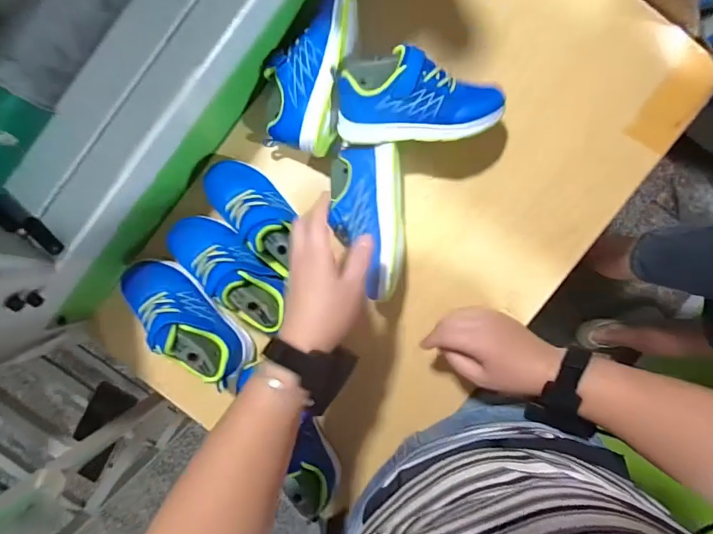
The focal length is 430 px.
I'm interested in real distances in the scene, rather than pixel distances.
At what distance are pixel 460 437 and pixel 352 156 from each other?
0.34 m

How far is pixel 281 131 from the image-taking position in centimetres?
52.5

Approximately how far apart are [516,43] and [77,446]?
2.385 feet

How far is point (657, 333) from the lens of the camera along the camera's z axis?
100.6cm

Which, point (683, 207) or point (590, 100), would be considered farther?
point (683, 207)

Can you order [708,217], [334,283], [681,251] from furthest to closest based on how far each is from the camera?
1. [708,217]
2. [681,251]
3. [334,283]

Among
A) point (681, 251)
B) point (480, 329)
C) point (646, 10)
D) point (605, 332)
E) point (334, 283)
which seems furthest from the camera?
point (605, 332)

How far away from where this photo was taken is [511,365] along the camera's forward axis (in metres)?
0.43

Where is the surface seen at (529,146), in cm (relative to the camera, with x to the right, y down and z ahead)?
(22.8, -15.8, 55.0)

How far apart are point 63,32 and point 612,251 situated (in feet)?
4.78

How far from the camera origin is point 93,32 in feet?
1.21

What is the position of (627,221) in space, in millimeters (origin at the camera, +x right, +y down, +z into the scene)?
(844, -141, 1288)

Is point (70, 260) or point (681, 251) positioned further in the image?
point (681, 251)

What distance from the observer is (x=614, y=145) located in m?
0.55

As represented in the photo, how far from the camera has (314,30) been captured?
49.9 centimetres

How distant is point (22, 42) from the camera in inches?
13.60

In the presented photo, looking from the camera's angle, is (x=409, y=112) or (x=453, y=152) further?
(x=453, y=152)

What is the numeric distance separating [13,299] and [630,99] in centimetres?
73.9

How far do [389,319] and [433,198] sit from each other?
17.4 cm

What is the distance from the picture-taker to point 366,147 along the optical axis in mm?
509

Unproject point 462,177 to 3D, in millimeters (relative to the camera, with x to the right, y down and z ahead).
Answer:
(145, -121, 570)

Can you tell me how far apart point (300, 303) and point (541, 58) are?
0.43 m

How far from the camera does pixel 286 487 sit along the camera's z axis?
0.50 metres
